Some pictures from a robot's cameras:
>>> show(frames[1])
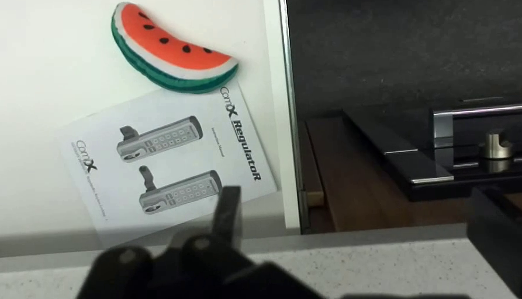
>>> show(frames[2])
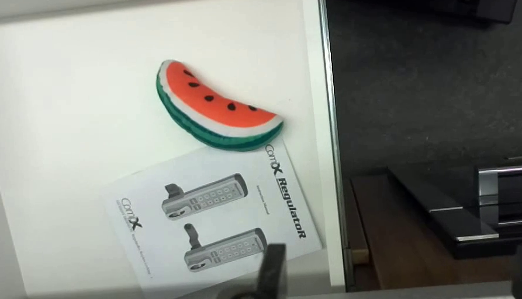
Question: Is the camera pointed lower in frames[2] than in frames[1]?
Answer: no

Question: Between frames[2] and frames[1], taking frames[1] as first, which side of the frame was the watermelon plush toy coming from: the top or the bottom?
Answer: the top

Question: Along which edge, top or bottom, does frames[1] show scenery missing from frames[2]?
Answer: bottom

